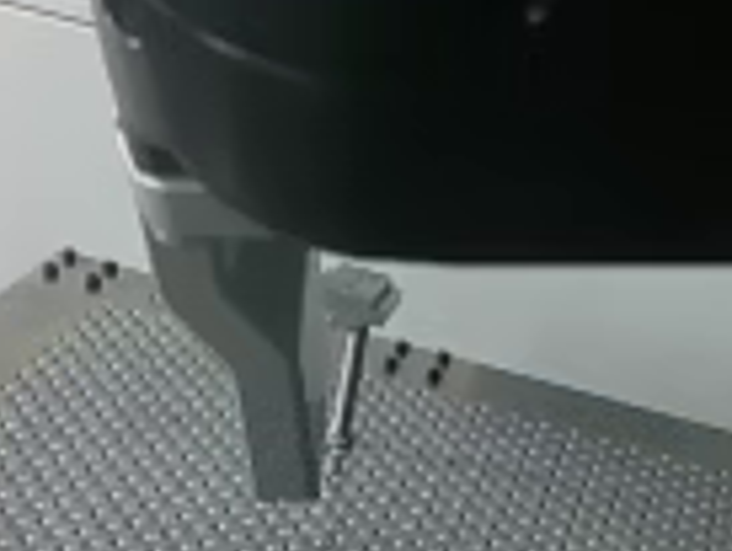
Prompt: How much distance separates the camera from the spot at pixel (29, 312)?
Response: 1.06 m.

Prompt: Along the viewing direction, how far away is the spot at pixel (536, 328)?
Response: Approximately 1.58 m.

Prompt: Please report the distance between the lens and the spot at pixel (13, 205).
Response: It's roughly 1.70 m from the lens.

